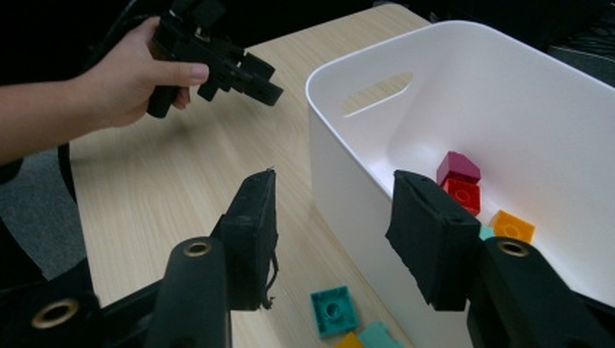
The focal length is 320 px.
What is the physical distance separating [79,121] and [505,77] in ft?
1.276

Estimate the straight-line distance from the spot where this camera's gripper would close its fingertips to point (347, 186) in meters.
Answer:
0.100

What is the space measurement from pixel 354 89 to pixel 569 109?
16.2 centimetres

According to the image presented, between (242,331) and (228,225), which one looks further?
(242,331)

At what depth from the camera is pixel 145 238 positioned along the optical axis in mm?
311

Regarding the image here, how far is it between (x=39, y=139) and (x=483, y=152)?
0.432 metres

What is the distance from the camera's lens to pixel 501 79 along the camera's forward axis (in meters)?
0.268

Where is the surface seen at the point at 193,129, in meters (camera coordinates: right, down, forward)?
(-0.145, -0.056, 0.403)

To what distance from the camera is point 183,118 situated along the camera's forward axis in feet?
1.369

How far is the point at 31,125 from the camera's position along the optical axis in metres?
0.287

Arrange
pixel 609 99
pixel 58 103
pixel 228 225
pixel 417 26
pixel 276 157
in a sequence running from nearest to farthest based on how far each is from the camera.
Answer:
pixel 228 225, pixel 609 99, pixel 58 103, pixel 276 157, pixel 417 26

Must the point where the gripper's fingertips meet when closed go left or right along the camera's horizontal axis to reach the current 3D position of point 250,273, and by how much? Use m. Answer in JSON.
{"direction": "left", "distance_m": 0.022}

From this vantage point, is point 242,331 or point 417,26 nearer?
point 242,331

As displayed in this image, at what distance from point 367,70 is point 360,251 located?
147 millimetres

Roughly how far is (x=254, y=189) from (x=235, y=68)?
26.4cm

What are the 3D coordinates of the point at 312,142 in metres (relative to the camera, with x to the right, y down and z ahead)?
(0.004, -0.023, 0.237)

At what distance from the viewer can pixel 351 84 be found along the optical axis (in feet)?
0.848

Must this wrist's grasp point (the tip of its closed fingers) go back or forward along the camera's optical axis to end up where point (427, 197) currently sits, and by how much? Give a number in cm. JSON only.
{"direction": "back", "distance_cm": 3.1}

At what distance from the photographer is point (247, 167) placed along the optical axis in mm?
364

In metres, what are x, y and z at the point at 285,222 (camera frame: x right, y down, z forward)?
(-0.022, 0.050, 0.320)

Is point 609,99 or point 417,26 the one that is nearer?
point 609,99

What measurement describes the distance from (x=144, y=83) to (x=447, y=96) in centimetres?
29.3

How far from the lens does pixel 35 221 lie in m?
1.045

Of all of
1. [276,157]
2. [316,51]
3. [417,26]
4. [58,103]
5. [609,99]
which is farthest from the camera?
[417,26]

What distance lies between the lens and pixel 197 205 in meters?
0.334

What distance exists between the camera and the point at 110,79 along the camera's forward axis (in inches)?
11.32

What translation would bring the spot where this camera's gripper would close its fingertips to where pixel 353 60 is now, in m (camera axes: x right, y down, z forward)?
(0.027, -0.094, 0.129)
